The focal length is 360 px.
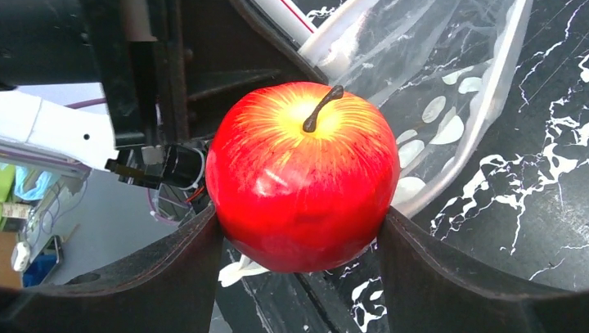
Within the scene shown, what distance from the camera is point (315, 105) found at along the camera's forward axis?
129 millimetres

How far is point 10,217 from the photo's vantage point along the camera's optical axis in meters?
0.85

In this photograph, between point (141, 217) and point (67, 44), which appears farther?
point (141, 217)

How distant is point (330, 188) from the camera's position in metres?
0.11

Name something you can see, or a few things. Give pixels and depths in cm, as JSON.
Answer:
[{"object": "glossy red apple", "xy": [302, 175], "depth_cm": 11.1}]

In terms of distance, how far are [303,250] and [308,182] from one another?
0.082ft

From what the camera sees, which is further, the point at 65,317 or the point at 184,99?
the point at 184,99

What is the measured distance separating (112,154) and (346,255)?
14.64 inches

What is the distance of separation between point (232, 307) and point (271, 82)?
14.47 inches

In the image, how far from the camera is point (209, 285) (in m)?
0.12

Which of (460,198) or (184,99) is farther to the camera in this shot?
(460,198)

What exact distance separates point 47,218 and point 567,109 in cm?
95.6

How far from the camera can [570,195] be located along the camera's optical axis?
285 mm

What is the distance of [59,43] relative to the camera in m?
0.11

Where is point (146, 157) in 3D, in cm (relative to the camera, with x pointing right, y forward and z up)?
(-18.1, 43.8, 1.1)

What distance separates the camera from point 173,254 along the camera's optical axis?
92 millimetres

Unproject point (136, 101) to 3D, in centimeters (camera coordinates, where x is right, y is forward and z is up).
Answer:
(-5.5, 12.4, 2.3)

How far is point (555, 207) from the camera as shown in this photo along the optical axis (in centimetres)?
28.8
